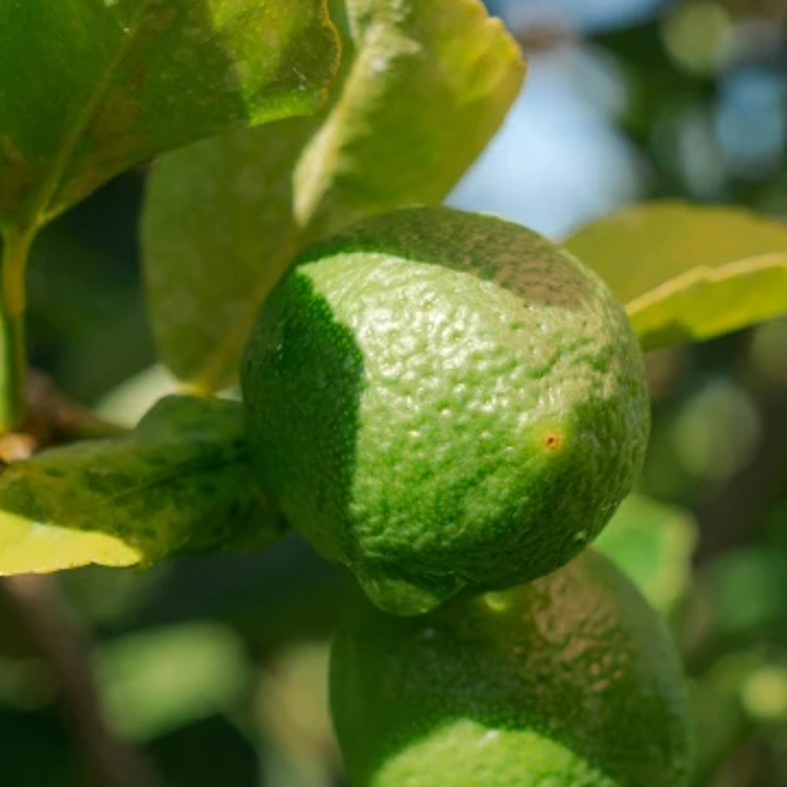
- If I'm looking through this camera, how far away is the green leaf at column 127, row 14? I need it in mm. Roughly is fine. Format: JSON
- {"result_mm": 299}
- Estimate how far from the lens pixel column 448, row 97 is. I need it in mm. Roughly is fine. Format: JSON
- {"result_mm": 336}
- Please give distance of the green leaf at column 127, row 14 from the unripe citrus fruit at column 443, row 404. I need it in mm. Roughly is fine. Format: JSON
- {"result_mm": 59}
- Determine whether the unripe citrus fruit at column 443, row 404 is located at a distance greater than 600 millimeters from the camera. Format: JSON
- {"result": false}
- does the citrus leaf at column 323, row 158 sit further than 700 millimeters away from the lens
Format: JSON
- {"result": false}
- Find the distance between pixel column 563, row 775 and the camera. I need it in mm. Roughly is fine. Format: JSON
- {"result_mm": 329}
- Could you estimate how far pixel column 51, row 164 is from the camera? I need it in mm. Roughly is fine. Format: JSON
- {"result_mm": 322}
